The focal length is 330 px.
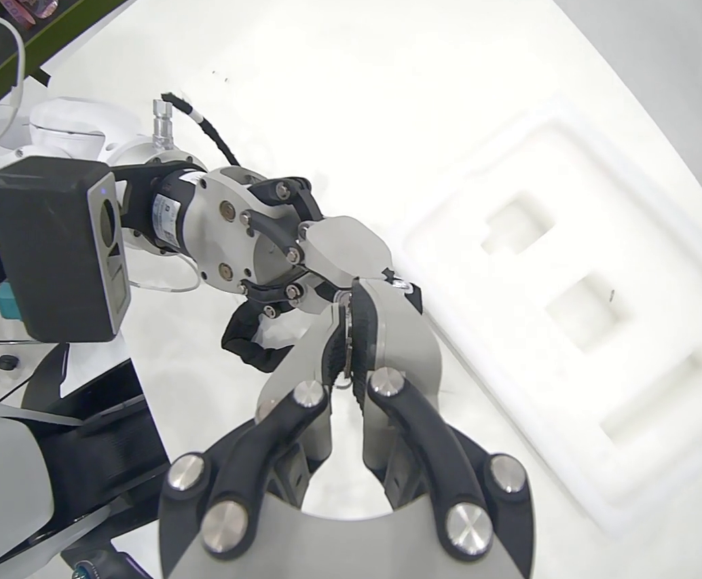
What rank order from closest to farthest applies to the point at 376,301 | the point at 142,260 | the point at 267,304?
the point at 376,301, the point at 267,304, the point at 142,260

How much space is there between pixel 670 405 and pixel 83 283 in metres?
0.366

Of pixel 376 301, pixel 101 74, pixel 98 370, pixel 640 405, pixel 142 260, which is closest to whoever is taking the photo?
pixel 376 301

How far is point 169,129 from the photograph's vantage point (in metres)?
0.209

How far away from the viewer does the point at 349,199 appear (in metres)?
0.338

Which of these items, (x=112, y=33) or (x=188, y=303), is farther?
(x=112, y=33)

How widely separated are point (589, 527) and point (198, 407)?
0.397 m

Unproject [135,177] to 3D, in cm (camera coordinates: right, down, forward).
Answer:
(-12.4, -6.3, 18.7)

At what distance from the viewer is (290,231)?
17.3 centimetres

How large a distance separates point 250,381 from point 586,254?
0.336m

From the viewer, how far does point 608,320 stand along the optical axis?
0.243 meters

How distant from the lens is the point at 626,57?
0.311 metres

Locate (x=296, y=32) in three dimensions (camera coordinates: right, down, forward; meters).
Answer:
(-0.066, -0.297, 0.380)

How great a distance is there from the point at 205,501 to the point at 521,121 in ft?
1.077

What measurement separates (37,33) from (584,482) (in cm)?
134.6

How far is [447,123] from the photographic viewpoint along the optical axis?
12.73 inches

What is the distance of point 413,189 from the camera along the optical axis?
1.061 ft

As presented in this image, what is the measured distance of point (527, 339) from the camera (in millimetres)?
253

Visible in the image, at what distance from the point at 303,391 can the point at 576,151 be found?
29.9 centimetres

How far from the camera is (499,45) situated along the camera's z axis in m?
0.319

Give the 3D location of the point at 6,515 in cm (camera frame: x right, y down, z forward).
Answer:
(-38.0, 24.7, 31.5)

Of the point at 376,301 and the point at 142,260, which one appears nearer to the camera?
the point at 376,301

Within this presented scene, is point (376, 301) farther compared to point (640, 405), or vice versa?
point (640, 405)
